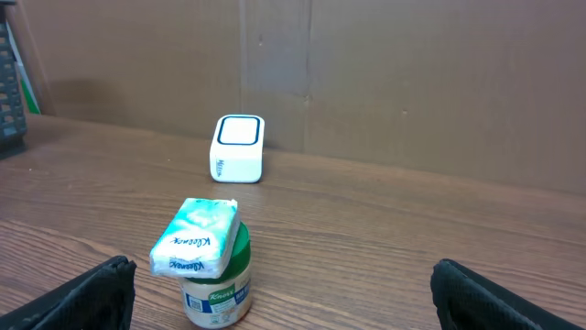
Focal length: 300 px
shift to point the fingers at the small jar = Left 63 millimeters; down 135 millimeters
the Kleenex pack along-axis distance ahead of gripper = 94 millimeters
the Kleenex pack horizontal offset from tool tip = Left 70 millimeters
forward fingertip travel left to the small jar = 108 millimeters
